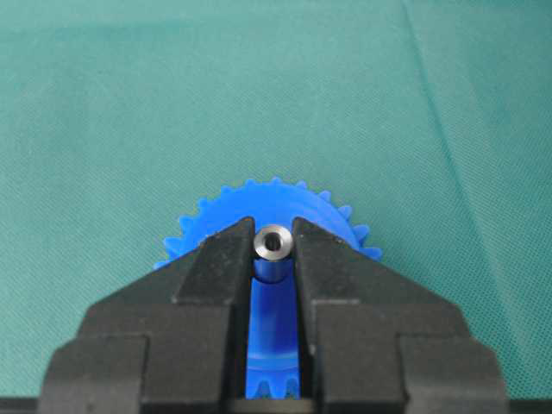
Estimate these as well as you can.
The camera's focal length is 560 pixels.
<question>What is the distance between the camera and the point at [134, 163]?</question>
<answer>approx. 24.2 cm</answer>
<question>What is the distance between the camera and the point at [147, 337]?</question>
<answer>approx. 8.4 cm</answer>
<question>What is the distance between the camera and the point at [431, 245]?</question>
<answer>approx. 22.5 cm</answer>
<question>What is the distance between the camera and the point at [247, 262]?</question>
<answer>approx. 12.8 cm</answer>
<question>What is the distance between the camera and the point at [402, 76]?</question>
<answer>approx. 26.3 cm</answer>
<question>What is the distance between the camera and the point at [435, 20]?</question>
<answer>approx. 27.9 cm</answer>
